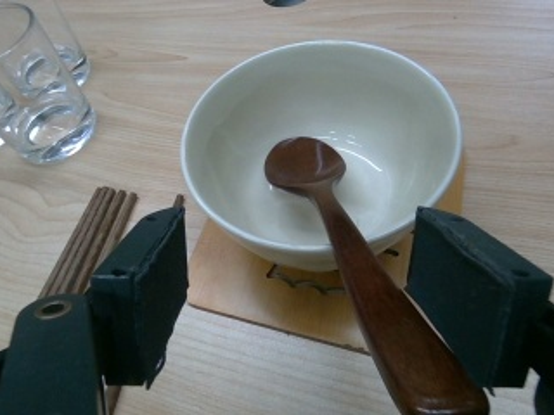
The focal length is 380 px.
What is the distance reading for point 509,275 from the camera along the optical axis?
2.58 inches

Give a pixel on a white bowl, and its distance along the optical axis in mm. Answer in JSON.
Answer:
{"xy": [383, 111], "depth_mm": 201}

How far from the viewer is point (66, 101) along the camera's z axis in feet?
0.844

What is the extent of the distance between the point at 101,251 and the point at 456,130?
204 mm

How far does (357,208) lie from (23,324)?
0.174 meters

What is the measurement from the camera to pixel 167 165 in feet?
0.851

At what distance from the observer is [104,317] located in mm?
67

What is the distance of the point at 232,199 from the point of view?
19.8 cm

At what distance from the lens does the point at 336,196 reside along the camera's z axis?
0.705 feet

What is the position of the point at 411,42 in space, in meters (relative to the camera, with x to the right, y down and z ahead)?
(0.103, -0.127, 0.292)

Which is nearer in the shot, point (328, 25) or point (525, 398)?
point (525, 398)

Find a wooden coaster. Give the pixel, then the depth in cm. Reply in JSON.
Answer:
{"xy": [246, 286], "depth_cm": 20.1}

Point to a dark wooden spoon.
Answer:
(350, 251)

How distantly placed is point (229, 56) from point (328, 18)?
0.300ft

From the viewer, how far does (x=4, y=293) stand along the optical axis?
0.731 feet

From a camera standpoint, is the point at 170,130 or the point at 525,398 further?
the point at 170,130

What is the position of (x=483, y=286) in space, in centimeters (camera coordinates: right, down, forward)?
(3.8, 1.5, 7.1)

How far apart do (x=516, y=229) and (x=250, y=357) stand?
0.154 meters

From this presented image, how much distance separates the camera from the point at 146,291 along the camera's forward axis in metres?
0.070

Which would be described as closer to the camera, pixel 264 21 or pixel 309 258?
pixel 309 258
